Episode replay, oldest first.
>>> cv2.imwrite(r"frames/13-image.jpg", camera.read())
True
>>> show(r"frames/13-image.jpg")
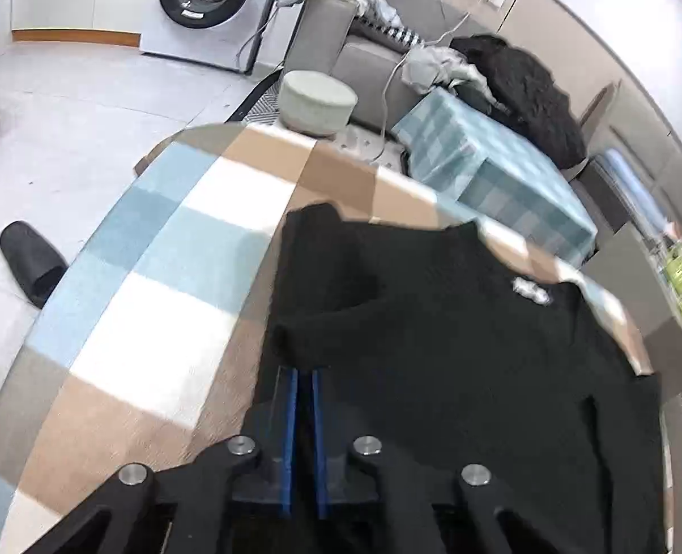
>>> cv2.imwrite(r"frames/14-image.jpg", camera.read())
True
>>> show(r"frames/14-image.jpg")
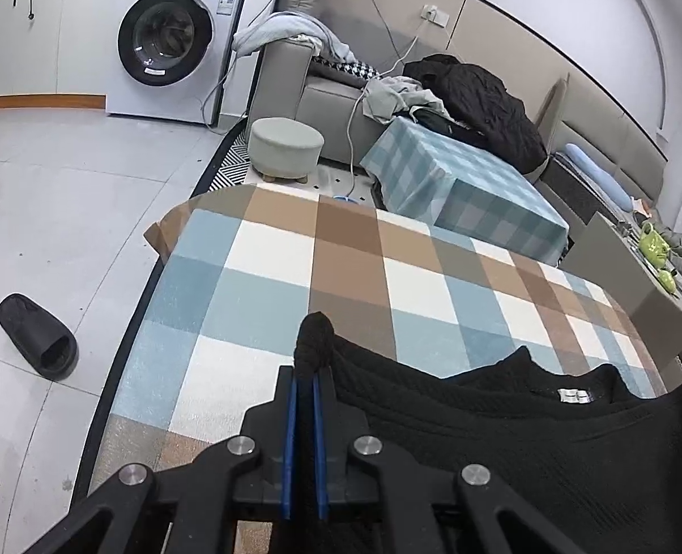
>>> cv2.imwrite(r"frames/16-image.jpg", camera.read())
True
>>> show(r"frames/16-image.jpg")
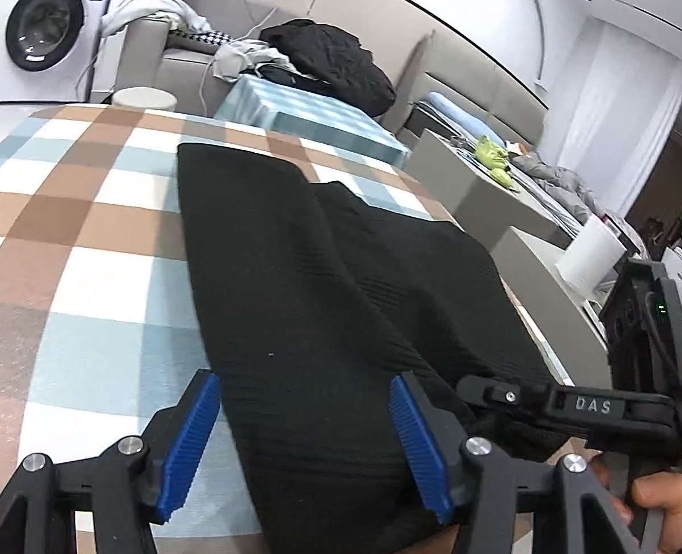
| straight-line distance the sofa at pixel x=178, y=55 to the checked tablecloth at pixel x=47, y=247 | 158.2 cm |
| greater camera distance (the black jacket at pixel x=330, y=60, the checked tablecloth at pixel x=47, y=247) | The black jacket |
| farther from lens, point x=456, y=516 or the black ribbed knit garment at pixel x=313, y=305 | The black ribbed knit garment at pixel x=313, y=305 |
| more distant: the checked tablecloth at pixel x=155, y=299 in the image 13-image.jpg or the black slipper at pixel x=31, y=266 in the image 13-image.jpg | The black slipper |
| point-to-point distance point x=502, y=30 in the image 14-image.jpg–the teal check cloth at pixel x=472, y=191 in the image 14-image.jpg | 189.9 cm |
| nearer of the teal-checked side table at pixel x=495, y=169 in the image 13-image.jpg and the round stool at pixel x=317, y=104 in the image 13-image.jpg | The teal-checked side table |
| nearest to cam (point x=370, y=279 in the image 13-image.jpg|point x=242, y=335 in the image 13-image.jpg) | Point x=242, y=335 in the image 13-image.jpg |
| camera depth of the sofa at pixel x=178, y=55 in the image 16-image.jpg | 127.0 cm |
